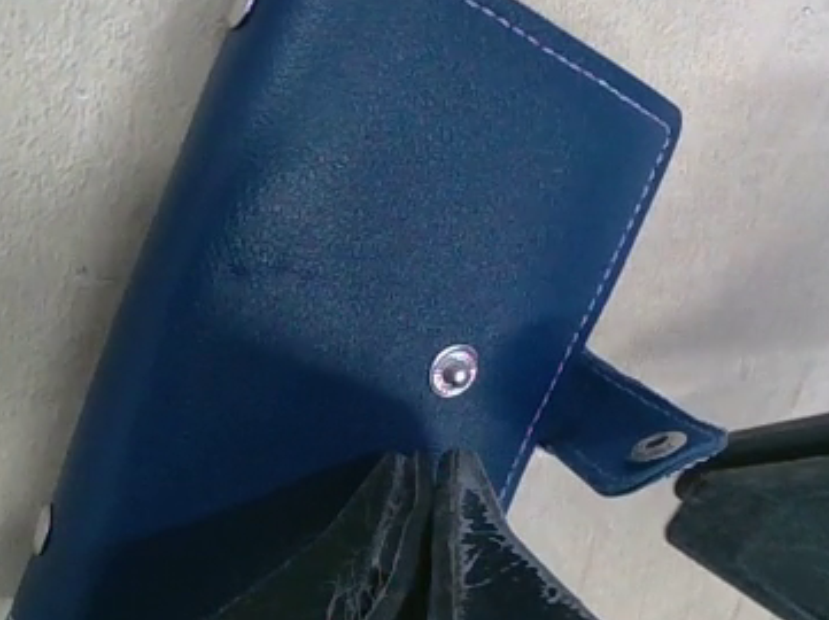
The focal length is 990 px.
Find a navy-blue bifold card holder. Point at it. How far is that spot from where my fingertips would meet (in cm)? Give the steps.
Where the fingertips would meet: at (433, 475), depth ≈ 14.8 cm
Navy-blue bifold card holder: at (425, 150), depth ≈ 13.7 cm
Forward = object depth - fingertip depth = 13.7 - 14.8 = -1.1 cm
Right of the fingertips ≈ -0.1 cm
Down from the fingertips ≈ -4.7 cm
Distance = sqrt(forward^2 + right^2 + down^2) = sqrt((-1.1)^2 + (-0.1)^2 + (-4.7)^2) = 4.8 cm
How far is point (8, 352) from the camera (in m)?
0.127
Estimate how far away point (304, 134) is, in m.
0.128
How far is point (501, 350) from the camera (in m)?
0.155
